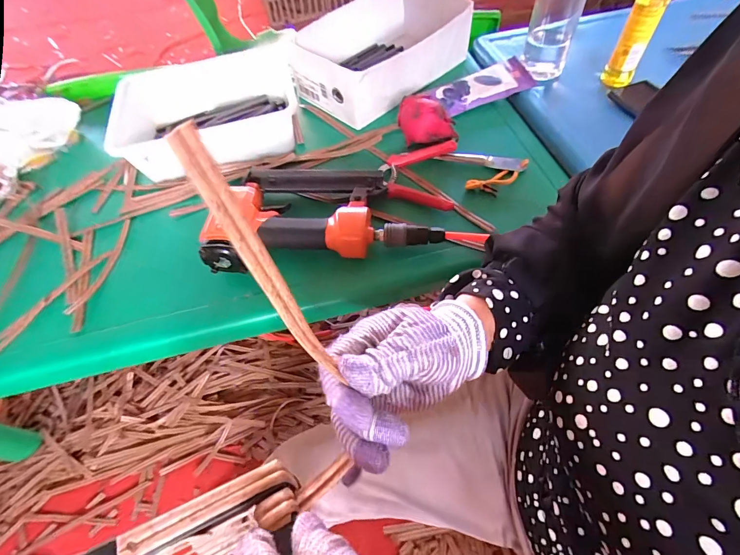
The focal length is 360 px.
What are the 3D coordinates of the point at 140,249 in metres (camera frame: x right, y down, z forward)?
(-0.310, -0.037, 0.490)

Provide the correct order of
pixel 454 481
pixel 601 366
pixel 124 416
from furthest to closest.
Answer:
pixel 124 416, pixel 454 481, pixel 601 366

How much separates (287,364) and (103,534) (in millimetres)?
462

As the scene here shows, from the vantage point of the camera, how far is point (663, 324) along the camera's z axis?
18.4 centimetres

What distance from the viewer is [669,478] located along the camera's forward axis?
0.552 ft

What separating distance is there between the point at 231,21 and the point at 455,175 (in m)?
2.158

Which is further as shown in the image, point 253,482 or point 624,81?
point 624,81

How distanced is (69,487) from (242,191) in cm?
77.0

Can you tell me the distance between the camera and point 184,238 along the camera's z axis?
500 mm

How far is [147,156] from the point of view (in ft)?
1.669

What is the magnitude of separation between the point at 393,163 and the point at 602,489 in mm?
439

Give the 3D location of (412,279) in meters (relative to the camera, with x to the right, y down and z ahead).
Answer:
(0.051, 0.002, 0.440)

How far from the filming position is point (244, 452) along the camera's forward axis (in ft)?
2.523

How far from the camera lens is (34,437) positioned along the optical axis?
0.775 meters

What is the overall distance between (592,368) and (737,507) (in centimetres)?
8.7

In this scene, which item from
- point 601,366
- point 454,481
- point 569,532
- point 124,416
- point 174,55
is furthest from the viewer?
point 174,55

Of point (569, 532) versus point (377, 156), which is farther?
point (377, 156)

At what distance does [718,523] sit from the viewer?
15.0cm

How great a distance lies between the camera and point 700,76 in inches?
8.34

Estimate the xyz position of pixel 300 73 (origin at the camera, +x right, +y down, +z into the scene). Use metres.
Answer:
(-0.114, -0.333, 0.591)

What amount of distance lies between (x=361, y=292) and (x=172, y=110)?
0.480 metres

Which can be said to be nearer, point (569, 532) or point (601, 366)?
point (601, 366)

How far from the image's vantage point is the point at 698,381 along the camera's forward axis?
164mm
